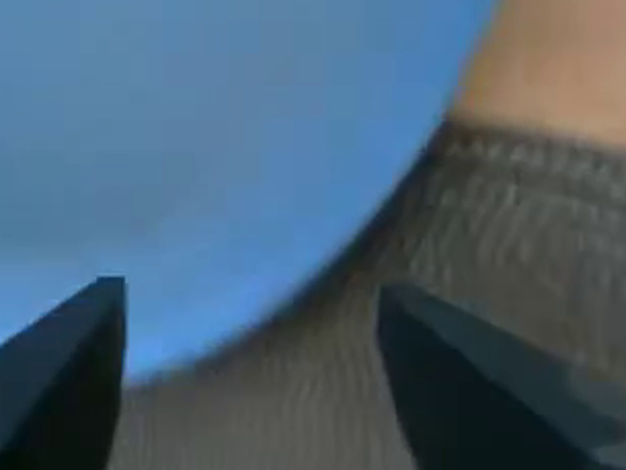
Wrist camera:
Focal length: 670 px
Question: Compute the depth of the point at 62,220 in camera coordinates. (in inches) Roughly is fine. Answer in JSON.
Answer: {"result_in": 7}

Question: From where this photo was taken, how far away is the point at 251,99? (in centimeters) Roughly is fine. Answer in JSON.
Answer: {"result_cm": 15}

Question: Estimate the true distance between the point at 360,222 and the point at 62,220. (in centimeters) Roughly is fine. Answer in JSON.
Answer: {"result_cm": 9}

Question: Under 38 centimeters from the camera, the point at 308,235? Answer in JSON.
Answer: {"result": true}

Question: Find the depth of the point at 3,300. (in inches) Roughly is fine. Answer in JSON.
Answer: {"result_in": 7}

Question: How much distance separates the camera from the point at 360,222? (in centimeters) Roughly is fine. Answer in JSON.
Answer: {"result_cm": 15}

